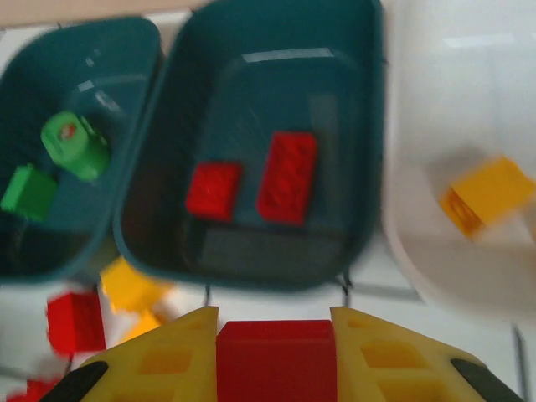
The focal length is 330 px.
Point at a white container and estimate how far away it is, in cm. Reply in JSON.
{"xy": [462, 54], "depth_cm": 27.0}
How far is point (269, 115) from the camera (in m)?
0.294
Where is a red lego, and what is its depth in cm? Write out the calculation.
Pixel: (283, 197)
Edges: (277, 222), (299, 132)
Size in the image = √((299 - 277)² + (222 - 132)²) = 93 px
True size ≈ 7.0 cm
Depth = focal length × true size / size in the image = 330 × 7.0 / 93 = 24.8 cm
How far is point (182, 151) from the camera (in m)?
0.275
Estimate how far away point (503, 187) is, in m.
0.195
